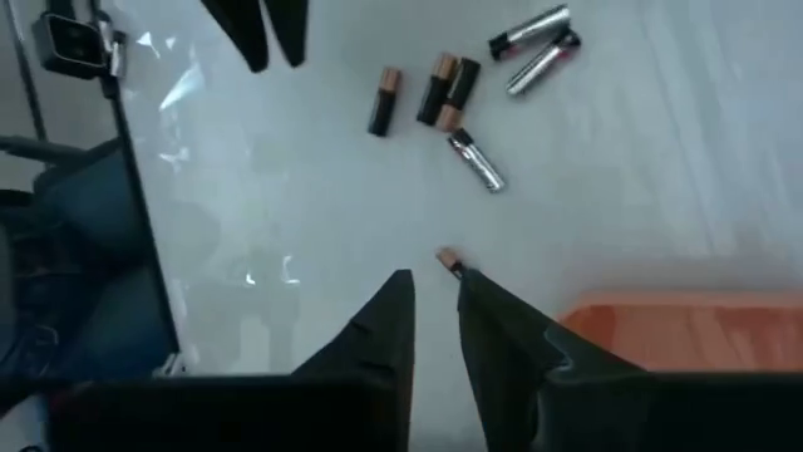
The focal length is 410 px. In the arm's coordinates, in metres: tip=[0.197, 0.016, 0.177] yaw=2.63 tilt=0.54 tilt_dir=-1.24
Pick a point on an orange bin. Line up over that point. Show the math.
Orange bin: pixel (678, 332)
Where the gripper would land: (527, 252)
Gap right in the picture ~ 0.086 m
Gap up in the picture ~ -0.046 m
Picture right, in the arm's axes = (cos(yaw), sin(yaw)) = (cos(2.63), sin(2.63)) = (-0.872, 0.490)
Picture up, in the arm's axes = (-sin(yaw), cos(yaw)) = (-0.490, -0.872)
Move = gap right * picture right + gap up * picture up = 0.086 * (-0.872, 0.490) + (-0.046) * (-0.490, -0.872) = (-0.052, 0.082) m
New position = tip + move = (0.197, 0.016) + (-0.052, 0.082) = (0.145, 0.098) m
Distance to move = sqrt((-0.052)**2 + 0.082**2) = 0.097 m
Lined up before the move (within 0.02 m)? 0.097 >= 0.02, so no
